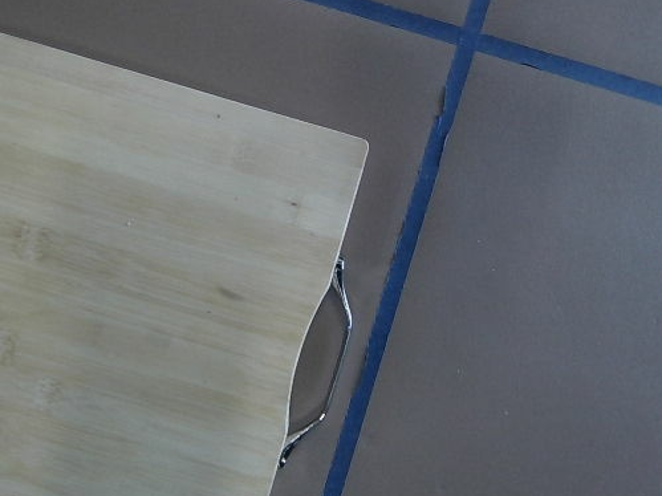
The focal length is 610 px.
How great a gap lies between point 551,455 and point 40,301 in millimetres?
292

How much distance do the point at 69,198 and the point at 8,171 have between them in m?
0.035

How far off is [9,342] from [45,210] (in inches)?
2.86

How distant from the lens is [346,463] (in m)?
0.345

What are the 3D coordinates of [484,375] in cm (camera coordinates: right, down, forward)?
(8.6, 7.1, 34.6)

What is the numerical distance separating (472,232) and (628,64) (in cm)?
12.8

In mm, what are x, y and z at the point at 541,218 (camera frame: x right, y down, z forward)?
(117, -17, 343)

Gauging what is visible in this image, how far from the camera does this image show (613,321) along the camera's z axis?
34.7 cm

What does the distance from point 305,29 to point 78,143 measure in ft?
0.451

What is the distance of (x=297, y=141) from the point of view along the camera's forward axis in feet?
1.075

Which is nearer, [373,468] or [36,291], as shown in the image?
[36,291]

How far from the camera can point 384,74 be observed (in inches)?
13.29

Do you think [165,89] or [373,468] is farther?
[373,468]

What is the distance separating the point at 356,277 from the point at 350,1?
15.3 cm

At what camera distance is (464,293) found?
1.129ft

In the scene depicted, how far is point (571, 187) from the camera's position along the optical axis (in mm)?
343

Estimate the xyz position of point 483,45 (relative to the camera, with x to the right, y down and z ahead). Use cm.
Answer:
(8.5, -11.2, 33.8)

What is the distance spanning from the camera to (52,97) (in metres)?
0.323

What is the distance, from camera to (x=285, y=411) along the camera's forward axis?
1.088 ft

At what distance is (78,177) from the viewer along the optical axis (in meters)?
0.323
